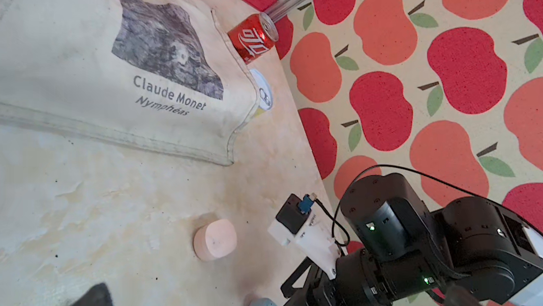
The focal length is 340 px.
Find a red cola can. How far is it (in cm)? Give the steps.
Location: (254, 36)
Opposite edges: (244, 20), (265, 52)
Span in the image = sqrt((265 - 244)**2 + (52 - 20)**2) = 38 px
Real span ~ 6.2 cm
Distance from the camera = focal length * real span / span in the image = 340 * 6.2 / 38 = 55.5 cm
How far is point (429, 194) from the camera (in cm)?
77.4
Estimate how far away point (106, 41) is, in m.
0.318
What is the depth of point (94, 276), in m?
0.305
